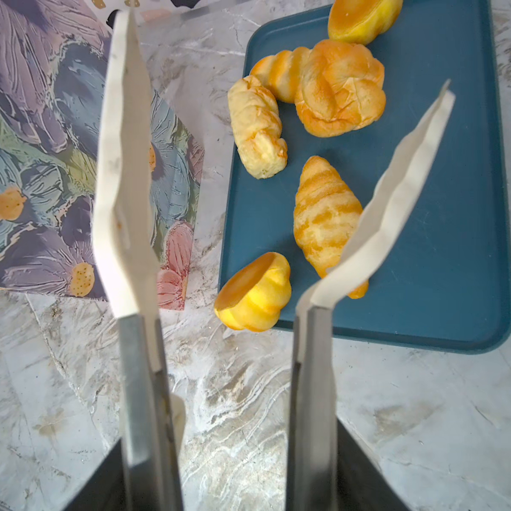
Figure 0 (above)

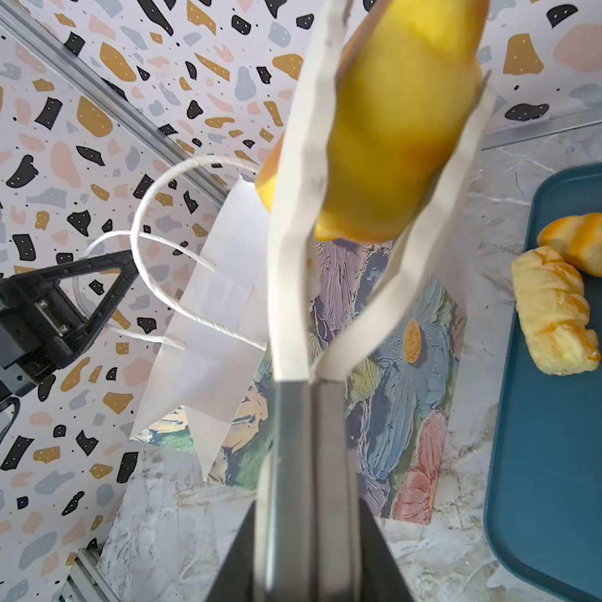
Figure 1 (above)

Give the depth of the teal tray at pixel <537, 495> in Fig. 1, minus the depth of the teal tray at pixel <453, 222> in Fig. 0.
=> 2.0 inches
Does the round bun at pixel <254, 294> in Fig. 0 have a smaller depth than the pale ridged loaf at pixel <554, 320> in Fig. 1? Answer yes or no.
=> yes
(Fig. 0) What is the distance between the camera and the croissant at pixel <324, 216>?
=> approximately 10.5 inches
